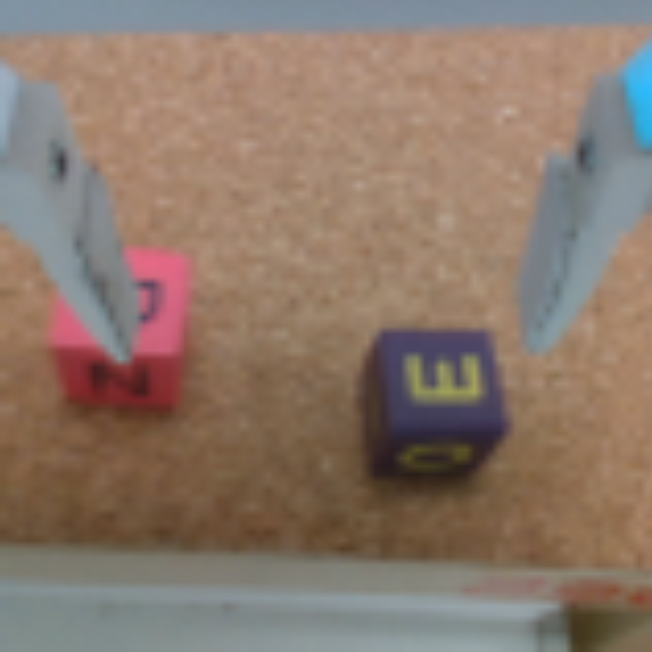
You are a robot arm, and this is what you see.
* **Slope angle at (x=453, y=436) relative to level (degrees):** 83
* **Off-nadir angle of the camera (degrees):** 30
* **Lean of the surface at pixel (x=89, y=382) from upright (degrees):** 3
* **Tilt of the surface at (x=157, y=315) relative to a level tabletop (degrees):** 6
